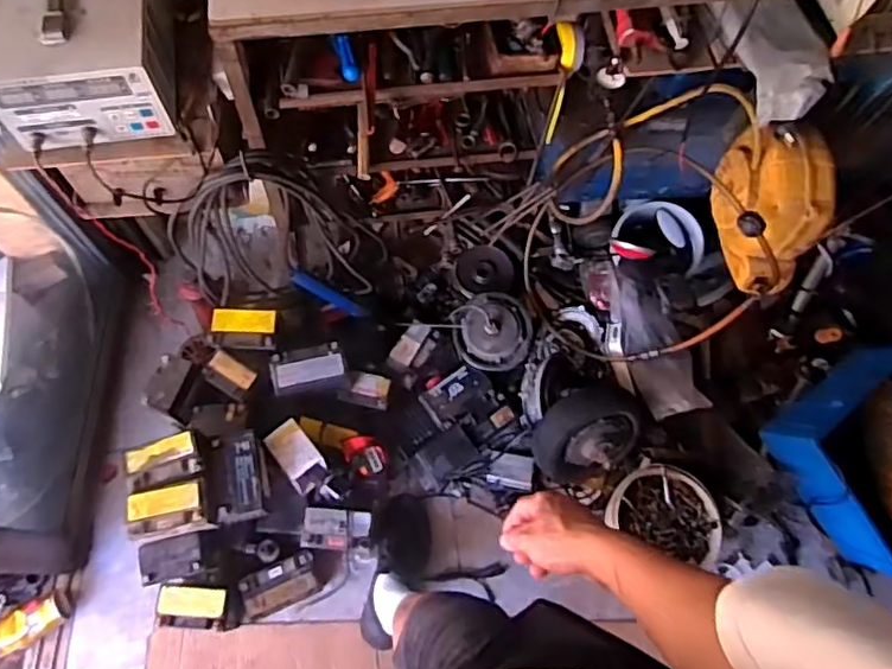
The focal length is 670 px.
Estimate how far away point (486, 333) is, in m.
1.451
